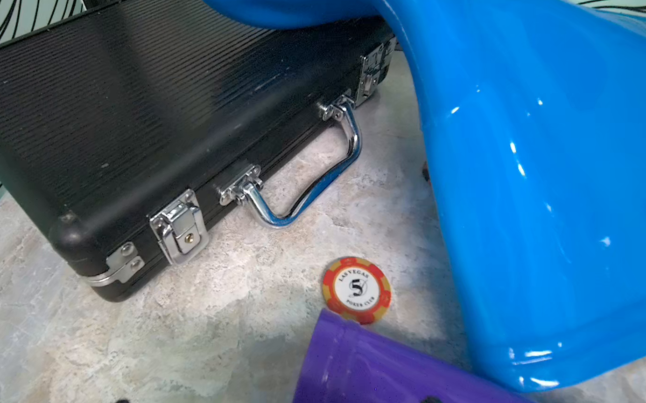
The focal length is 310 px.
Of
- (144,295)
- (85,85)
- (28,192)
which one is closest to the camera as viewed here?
(28,192)

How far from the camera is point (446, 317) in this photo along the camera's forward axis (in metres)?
0.185

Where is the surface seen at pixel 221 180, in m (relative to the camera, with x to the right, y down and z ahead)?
(-0.060, -0.011, 0.178)

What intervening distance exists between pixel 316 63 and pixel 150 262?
0.532 feet

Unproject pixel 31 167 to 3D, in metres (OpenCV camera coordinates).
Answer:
(-0.156, -0.017, 0.148)

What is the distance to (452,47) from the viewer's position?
0.557ft

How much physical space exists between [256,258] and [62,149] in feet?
0.409

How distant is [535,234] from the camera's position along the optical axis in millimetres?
148

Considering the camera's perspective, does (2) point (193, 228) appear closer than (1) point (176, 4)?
Yes

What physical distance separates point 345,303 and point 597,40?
16.9 centimetres

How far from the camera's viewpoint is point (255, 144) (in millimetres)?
192

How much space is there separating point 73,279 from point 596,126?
281 millimetres

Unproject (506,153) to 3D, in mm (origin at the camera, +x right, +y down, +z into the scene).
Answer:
(80, -19, 158)

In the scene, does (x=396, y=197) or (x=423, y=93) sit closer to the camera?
(x=423, y=93)

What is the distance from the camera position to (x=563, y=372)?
0.443ft

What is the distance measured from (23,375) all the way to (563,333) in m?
0.253

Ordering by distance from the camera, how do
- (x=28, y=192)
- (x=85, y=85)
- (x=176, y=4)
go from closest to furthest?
(x=28, y=192), (x=85, y=85), (x=176, y=4)

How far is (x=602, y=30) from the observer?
0.178 m

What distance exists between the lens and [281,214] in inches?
8.54

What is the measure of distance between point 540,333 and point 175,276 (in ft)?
0.598

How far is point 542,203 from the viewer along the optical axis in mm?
151

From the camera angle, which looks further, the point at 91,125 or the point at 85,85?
the point at 85,85

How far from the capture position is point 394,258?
0.206 metres
